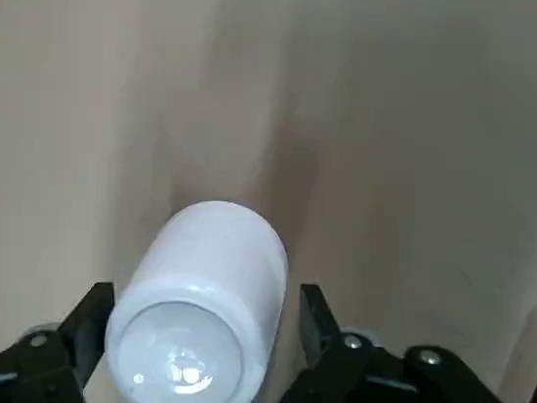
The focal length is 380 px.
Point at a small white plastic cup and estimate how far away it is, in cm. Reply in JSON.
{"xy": [193, 322], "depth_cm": 12.1}
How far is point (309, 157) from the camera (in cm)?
19.4
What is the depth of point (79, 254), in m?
0.214
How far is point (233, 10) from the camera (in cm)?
19.0
